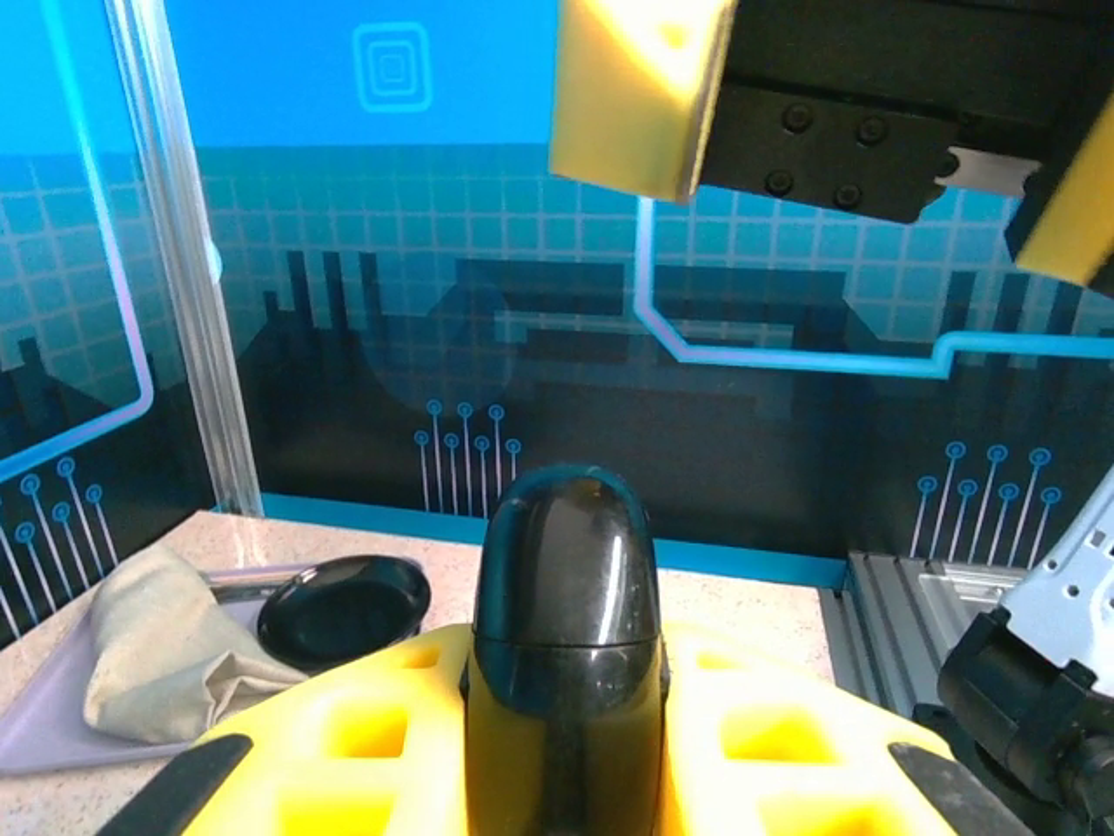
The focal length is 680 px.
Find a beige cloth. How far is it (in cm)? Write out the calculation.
Position in the image: (176, 652)
Edge pixels: (106, 731), (222, 611)
Apparent span = √((222 − 106)² + (731 − 611)²) = 167 px
Actual span ≈ 13.1 cm
Depth = focal length × actual span ÷ apparent span = 680 × 13.1 ÷ 167 = 53.3 cm
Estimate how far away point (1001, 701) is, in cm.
36.0
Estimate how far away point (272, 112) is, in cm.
67.8
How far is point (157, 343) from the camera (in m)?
0.73
